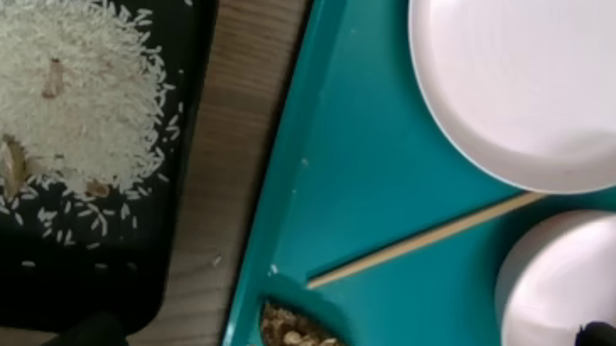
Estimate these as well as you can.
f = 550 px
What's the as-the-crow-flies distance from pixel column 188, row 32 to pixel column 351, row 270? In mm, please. 154 millimeters
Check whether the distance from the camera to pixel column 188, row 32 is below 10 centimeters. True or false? false
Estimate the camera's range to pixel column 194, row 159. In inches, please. 11.4 inches
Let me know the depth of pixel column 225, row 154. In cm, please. 28.9 centimeters
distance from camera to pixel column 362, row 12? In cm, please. 27.3 centimeters
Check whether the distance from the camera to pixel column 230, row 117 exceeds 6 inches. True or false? true
